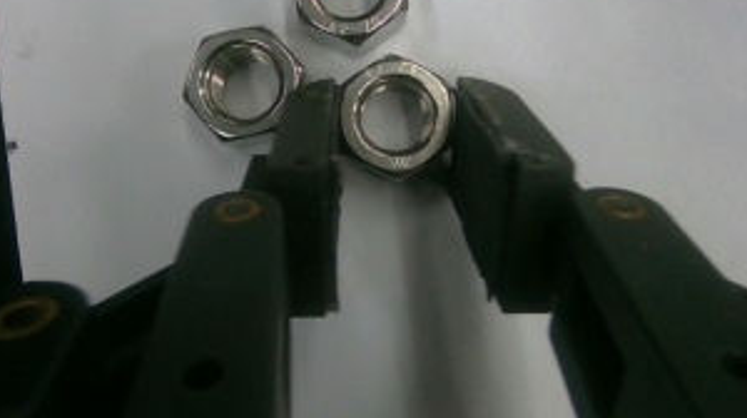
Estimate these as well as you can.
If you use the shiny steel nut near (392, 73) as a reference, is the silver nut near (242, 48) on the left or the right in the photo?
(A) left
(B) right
A
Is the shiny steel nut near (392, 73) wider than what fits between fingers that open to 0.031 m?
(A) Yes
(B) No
B
